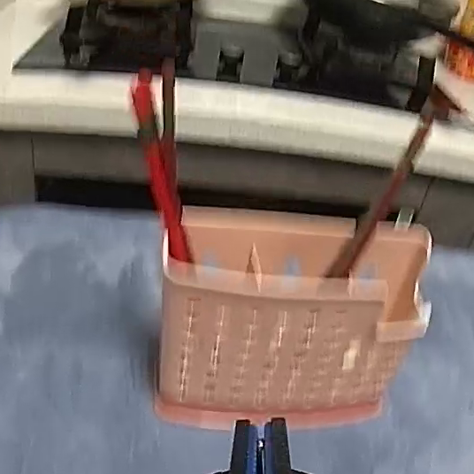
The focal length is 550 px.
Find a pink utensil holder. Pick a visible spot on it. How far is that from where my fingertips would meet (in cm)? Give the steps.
Where the fingertips would meet: pixel (259, 435), depth ≈ 13.1 cm
Pink utensil holder: pixel (261, 339), depth ≈ 34.7 cm
Forward = object depth − fingertip depth = 34.7 − 13.1 = 21.6 cm
Right of the fingertips ≈ 0.1 cm
Down from the fingertips ≈ -0.6 cm
Total distance = √(forward² + right² + down²) = √(21.6² + 0.1² + (-0.6)²) = 21.6 cm
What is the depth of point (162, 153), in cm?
30.8
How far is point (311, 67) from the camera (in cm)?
88.2
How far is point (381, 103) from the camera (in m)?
0.83
